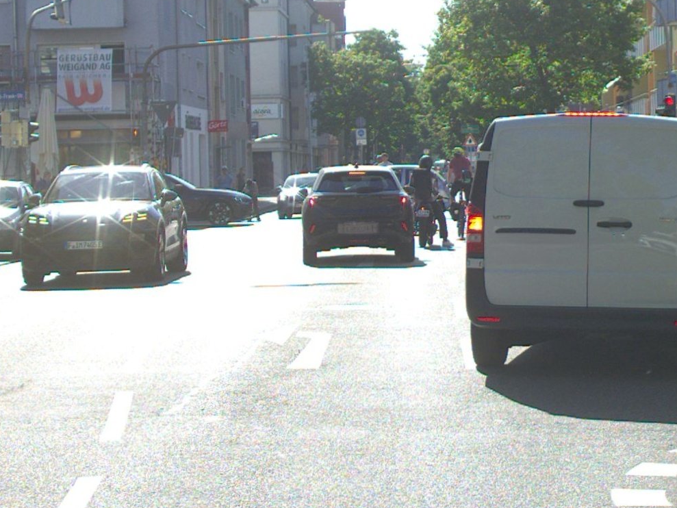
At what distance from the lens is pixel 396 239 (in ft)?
120

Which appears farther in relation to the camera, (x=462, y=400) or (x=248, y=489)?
(x=462, y=400)

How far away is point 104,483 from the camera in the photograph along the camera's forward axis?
11.7 metres

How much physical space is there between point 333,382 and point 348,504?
6141 millimetres

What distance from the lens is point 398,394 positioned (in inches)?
631

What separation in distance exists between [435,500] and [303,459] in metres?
1.69

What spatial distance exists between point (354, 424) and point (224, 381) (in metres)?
3.05

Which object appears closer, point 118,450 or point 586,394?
point 118,450

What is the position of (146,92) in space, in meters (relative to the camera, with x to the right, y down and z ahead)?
(-6.37, -5.33, 78.05)

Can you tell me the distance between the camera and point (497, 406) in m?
15.4

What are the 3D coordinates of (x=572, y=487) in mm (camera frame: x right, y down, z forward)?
(1142, 1128, 11417)

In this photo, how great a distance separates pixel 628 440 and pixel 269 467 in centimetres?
236

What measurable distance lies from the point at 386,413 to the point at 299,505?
419 centimetres

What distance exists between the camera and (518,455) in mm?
12628

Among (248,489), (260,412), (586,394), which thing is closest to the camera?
(248,489)

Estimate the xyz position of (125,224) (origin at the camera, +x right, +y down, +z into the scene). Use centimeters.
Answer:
(-294, -40, 3253)

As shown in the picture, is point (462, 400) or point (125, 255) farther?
point (125, 255)

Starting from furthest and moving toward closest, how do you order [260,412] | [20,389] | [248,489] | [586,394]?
1. [20,389]
2. [586,394]
3. [260,412]
4. [248,489]

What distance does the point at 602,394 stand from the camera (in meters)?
16.0

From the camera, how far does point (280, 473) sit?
1193cm

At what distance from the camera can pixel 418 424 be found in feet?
46.7

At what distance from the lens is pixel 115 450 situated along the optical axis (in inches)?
511

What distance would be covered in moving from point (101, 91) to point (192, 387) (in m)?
60.8
